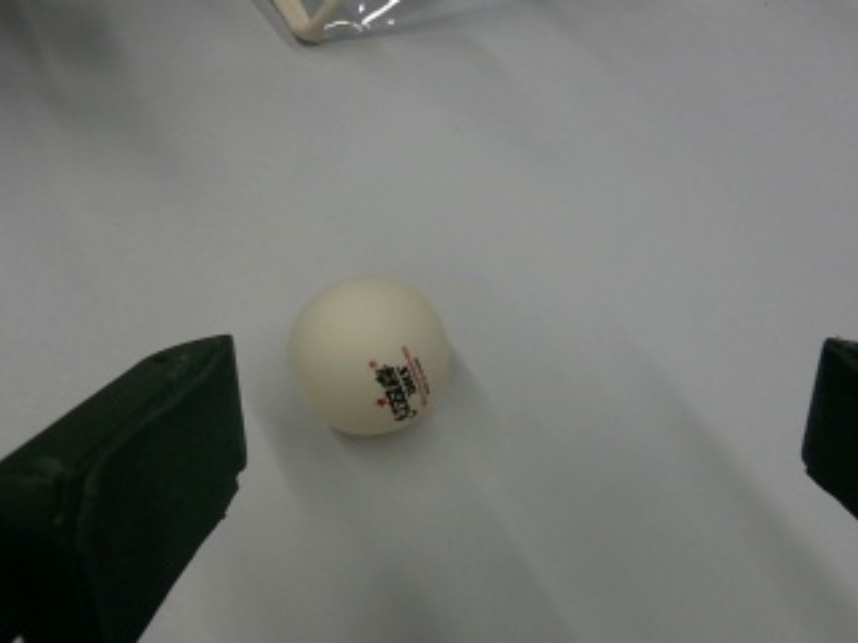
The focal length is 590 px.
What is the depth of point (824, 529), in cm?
15.8
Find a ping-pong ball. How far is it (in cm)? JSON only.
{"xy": [368, 349], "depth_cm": 13.0}
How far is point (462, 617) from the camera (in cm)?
13.5
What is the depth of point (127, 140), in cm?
20.3
